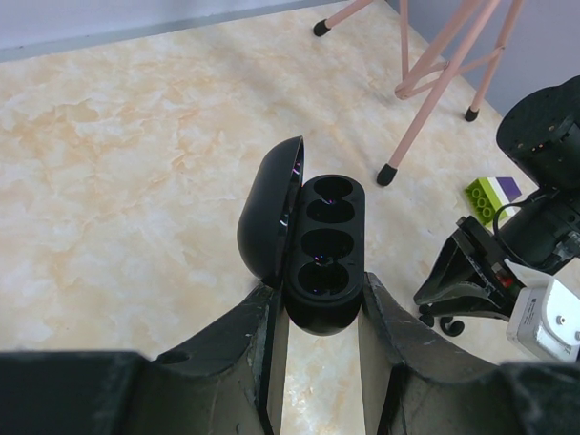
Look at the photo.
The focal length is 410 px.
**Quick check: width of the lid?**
0.6 in.

